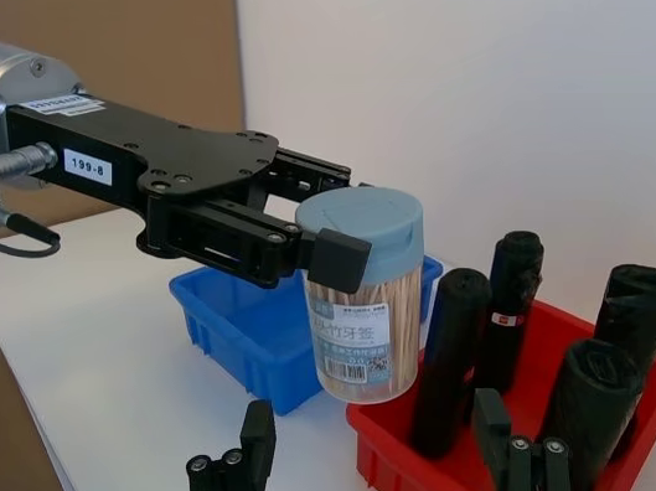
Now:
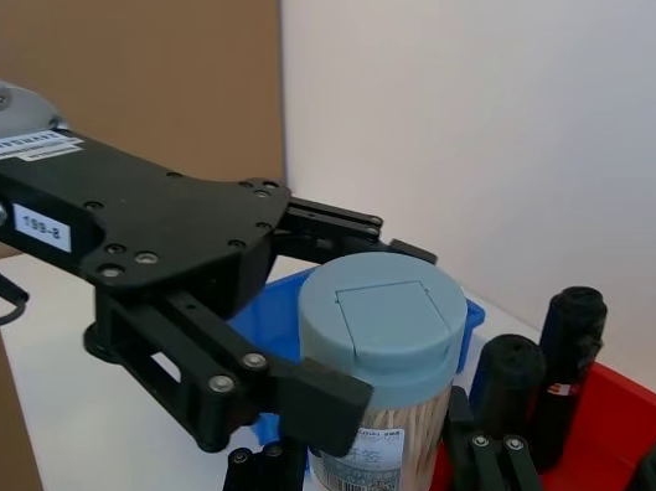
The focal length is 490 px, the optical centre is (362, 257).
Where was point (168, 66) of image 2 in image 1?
[128, 50]
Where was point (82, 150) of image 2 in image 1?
[106, 109]
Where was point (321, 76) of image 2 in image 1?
[280, 57]
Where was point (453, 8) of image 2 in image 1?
out of view
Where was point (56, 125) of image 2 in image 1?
[77, 91]
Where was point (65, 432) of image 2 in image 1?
[61, 393]
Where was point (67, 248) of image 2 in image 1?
[109, 182]
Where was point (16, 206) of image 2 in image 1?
[66, 150]
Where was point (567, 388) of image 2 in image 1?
[514, 320]
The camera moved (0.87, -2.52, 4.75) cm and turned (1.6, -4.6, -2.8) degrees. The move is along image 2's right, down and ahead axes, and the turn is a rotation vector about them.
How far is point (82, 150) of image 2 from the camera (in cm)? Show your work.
Same point in image 1: (106, 109)
Lens distortion: small
Corrected for the turn = (106, 109) rotated by (-1.6, 4.6, 2.8) degrees = (163, 118)
Disparity in x = 163 - 82 = 81 px
Pixels from centre = 163 - 362 = -199 px
Depth = (focal length * move right - pixels from centre * move ahead) / disparity = (490 * 0.87 - (-199) * 4.75) / 81 = (426.3 - (-945.25)) / 81 = 1371.55 / 81 = 16.9 cm
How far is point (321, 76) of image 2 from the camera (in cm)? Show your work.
Same point in image 1: (280, 57)
Lens distortion: small
Corrected for the turn = (280, 57) rotated by (-1.6, 4.6, 2.8) degrees = (330, 72)
Disparity in x = 330 - 321 = 9 px, too small to triangulate
Depth by eye ≈ 75.7 cm
